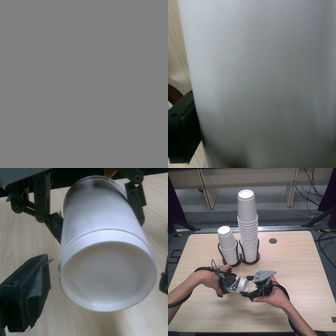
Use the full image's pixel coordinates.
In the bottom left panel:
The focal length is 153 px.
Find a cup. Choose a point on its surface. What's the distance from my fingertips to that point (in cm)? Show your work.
Where the fingertips would meet: at (104, 261), depth ≈ 11.2 cm
Cup: at (106, 243), depth ≈ 7.6 cm
Ahead = object depth − fingertip depth = 7.6 − 11.2 = -3.6 cm
Right of the fingertips ≈ -0.2 cm
Down from the fingertips ≈ -1.1 cm
Total distance = √(ahead² + right² + down²) = √((-3.6)² + (-0.2)² + (-1.1)²) = 3.8 cm
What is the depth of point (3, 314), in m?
0.061
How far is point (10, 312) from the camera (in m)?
0.064
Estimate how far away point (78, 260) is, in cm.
8.2
